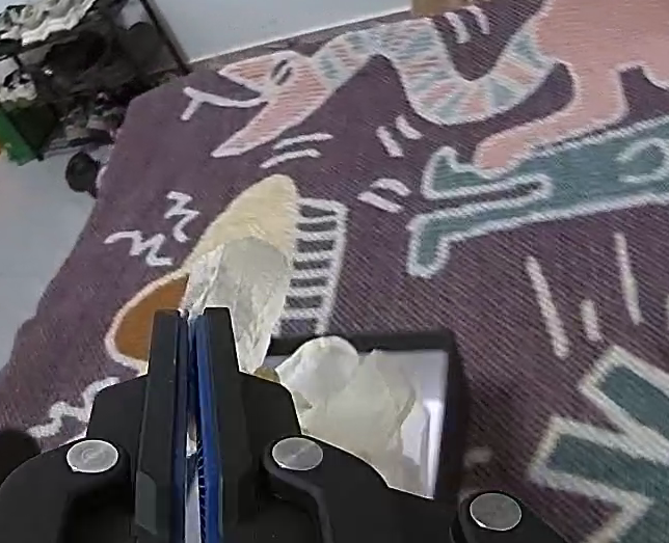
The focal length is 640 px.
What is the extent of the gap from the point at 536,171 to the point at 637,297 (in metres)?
0.10

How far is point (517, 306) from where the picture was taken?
307 mm

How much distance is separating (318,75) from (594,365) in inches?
11.98

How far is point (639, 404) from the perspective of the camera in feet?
0.83

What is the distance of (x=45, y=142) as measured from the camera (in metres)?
2.04

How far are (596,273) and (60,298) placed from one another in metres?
0.33

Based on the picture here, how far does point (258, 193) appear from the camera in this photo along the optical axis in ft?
1.39

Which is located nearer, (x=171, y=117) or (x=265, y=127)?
(x=265, y=127)

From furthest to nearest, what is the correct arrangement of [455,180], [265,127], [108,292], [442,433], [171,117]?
[171,117], [265,127], [108,292], [455,180], [442,433]

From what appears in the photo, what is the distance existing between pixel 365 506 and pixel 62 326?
1.165 feet

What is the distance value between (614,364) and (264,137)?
0.30m

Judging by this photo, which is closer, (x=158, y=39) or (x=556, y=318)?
(x=556, y=318)

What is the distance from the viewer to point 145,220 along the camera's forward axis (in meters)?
0.44

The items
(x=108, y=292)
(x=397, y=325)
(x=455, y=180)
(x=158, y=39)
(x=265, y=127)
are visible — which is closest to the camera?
(x=397, y=325)

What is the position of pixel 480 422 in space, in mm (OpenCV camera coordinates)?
(67, 68, 277)

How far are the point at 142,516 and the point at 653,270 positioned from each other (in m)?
0.28

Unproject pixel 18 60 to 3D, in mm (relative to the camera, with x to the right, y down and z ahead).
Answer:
(-986, -656, 1759)

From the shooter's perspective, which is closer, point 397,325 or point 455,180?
point 397,325

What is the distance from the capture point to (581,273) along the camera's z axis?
305 mm

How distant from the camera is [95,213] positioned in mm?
456

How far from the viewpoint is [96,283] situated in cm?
40.8

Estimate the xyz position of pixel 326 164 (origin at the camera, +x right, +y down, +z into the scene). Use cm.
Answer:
(-0.5, -7.0, 41.8)

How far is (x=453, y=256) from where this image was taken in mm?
339
